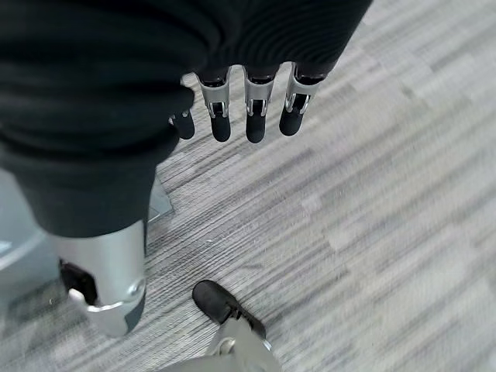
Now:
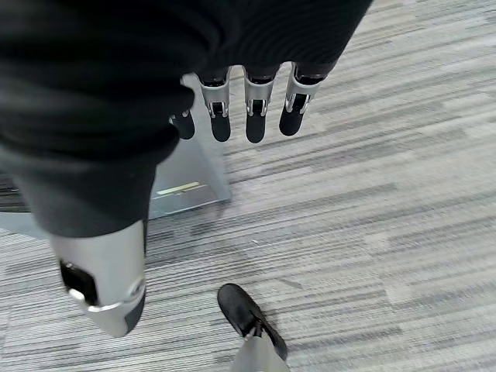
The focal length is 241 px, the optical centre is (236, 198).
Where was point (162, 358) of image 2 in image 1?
out of view
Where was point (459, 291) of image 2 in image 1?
[381, 222]
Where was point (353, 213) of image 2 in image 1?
[285, 186]
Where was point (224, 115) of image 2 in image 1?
on the gripper
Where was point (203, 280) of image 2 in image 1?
[172, 295]
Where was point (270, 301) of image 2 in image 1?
[240, 289]
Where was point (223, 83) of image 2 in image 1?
on the gripper
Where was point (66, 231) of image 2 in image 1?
on the gripper
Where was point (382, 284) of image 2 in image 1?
[325, 237]
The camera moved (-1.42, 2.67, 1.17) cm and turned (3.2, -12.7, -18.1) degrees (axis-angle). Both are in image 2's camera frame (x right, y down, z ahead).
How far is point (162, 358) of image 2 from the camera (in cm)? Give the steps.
In image 1: out of view, so can't triangulate
Depth by eye ≈ 49.9 cm
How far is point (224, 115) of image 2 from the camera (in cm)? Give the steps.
In image 1: it moves with the camera, so can't triangulate
Depth by eye ≈ 17.2 cm
